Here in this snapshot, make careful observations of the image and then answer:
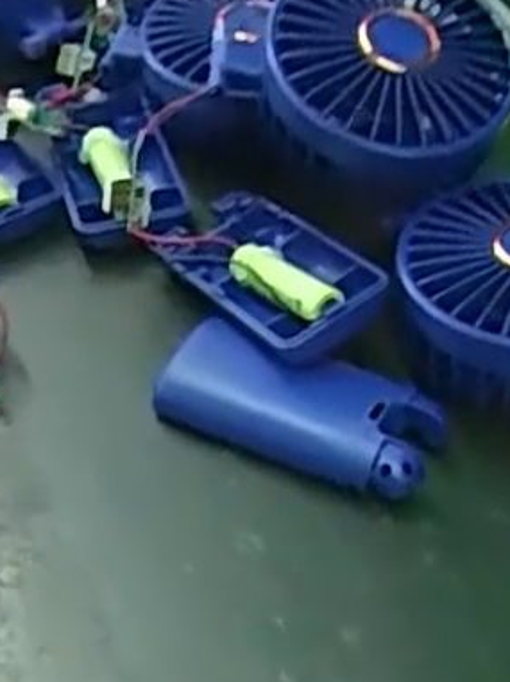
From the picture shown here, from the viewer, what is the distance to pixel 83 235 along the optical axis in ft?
1.45

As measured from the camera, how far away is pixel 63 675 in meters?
0.32

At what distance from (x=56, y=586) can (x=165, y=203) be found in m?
0.17

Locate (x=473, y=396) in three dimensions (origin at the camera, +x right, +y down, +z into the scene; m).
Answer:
(0.074, 0.019, 0.393)

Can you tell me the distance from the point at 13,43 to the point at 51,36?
0.63 inches

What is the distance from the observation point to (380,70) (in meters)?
0.41

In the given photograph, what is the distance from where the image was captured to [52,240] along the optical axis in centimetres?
45.3

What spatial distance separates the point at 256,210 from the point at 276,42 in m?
0.06

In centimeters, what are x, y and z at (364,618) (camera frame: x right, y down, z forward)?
(3.4, 8.5, 34.4)

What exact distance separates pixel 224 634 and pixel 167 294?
162 millimetres

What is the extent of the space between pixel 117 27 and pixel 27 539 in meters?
0.25

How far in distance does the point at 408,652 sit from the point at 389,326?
120mm

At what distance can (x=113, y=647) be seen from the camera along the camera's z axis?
329mm

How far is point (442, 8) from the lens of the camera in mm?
427

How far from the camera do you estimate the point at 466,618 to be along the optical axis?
33.9 cm

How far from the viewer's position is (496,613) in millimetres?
339

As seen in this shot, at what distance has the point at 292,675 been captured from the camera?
1.070ft

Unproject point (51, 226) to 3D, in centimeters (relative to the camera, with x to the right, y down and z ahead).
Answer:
(-7.9, -4.3, 45.3)
